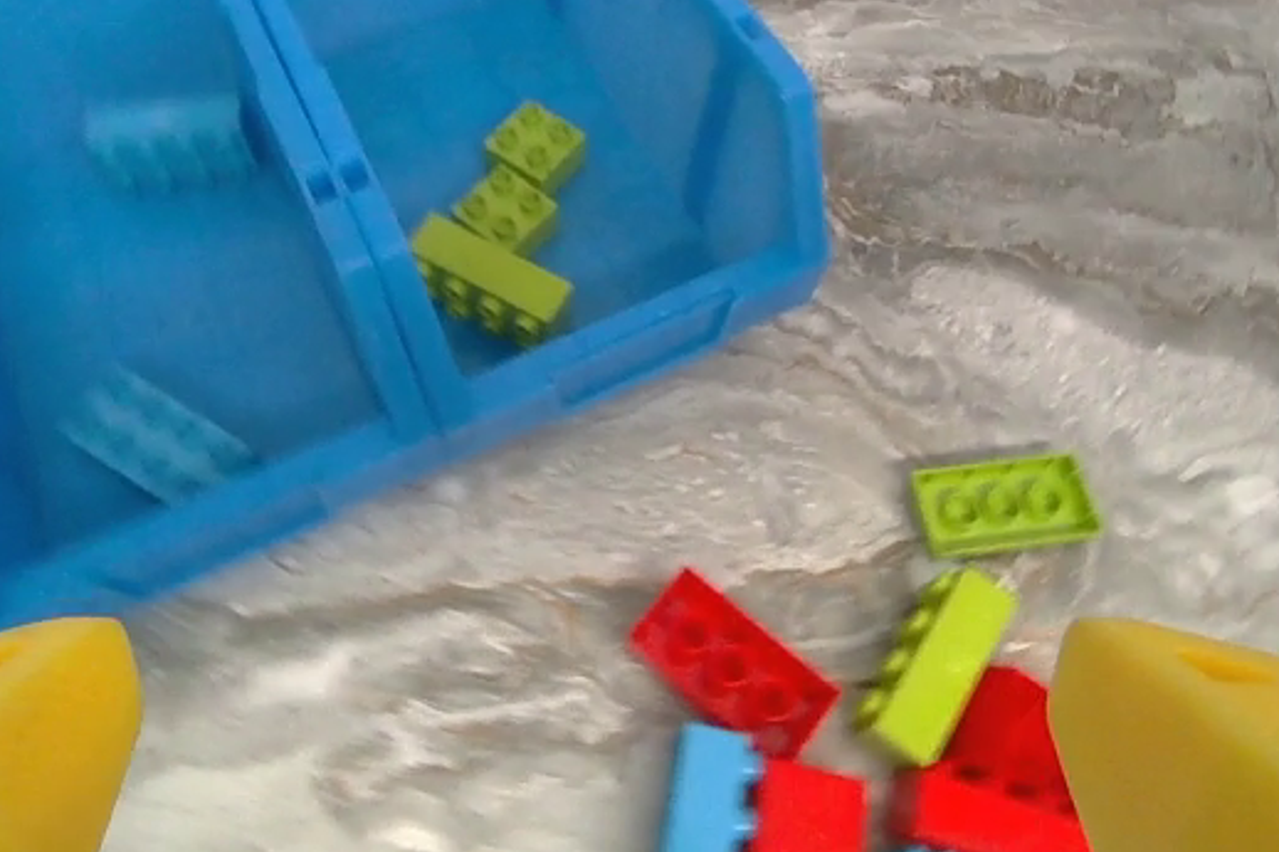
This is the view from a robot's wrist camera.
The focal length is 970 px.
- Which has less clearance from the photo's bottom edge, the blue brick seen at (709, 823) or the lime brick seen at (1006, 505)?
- the blue brick
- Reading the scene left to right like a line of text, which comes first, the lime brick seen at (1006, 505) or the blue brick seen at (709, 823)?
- the blue brick
